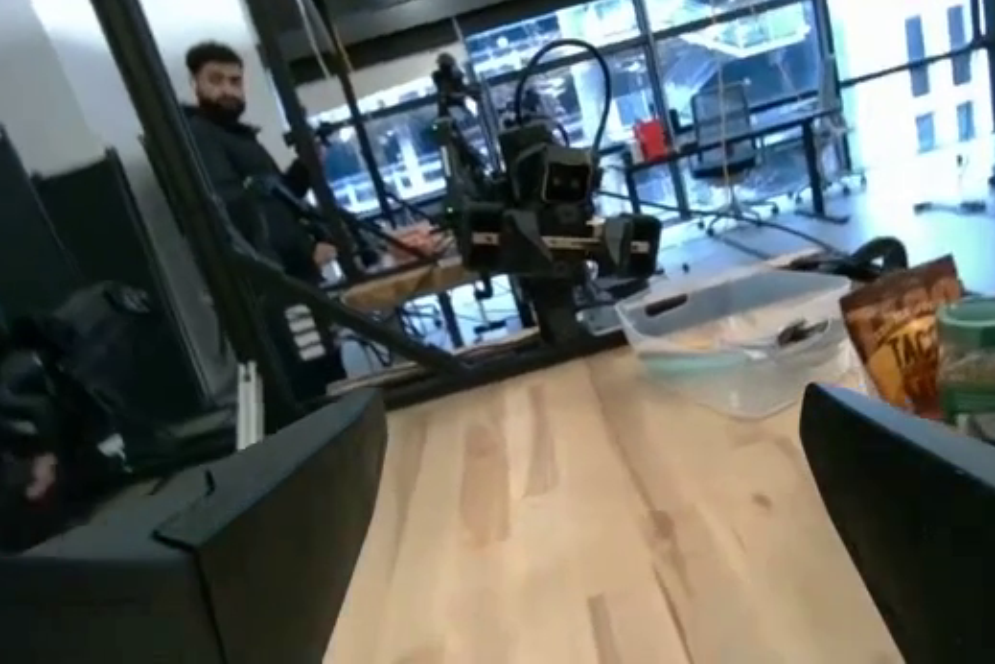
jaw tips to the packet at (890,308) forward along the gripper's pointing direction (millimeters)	265
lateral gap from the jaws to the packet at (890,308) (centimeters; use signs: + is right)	19.9
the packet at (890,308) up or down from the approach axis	down
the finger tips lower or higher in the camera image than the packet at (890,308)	lower
